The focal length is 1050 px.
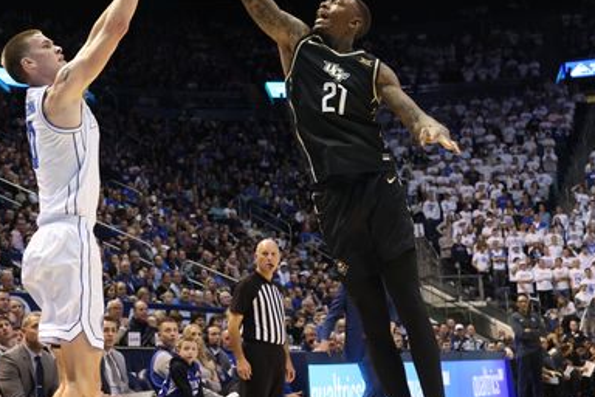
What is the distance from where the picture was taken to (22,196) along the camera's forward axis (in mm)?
18522

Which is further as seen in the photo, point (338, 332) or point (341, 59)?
point (338, 332)

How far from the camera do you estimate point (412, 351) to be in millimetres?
4047

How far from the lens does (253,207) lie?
25.3 meters

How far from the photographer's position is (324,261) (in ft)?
75.4

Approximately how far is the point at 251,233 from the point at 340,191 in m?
19.6

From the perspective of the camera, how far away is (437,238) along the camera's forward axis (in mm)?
24313

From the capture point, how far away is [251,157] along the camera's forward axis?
1093 inches

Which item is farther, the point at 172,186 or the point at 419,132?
the point at 172,186

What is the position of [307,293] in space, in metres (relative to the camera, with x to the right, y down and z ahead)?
(0.18, 1.78, 19.97)

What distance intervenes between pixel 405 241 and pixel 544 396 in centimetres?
1382

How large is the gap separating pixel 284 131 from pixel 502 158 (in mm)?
6177

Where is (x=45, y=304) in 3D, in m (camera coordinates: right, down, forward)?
(-0.99, 0.42, 4.14)

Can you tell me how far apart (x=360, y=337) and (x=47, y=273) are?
739 cm

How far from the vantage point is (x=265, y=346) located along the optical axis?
330 inches

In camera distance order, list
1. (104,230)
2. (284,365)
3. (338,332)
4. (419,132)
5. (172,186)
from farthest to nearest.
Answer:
1. (172,186)
2. (104,230)
3. (338,332)
4. (284,365)
5. (419,132)

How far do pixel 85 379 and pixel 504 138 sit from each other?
24417 millimetres

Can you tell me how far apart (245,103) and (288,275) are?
9566 mm

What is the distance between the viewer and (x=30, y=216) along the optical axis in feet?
54.8

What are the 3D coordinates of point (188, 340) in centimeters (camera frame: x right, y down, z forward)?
(-96, 124, 926)

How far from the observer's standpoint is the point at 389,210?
4.00 metres

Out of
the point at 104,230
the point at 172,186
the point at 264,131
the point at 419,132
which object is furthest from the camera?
the point at 264,131
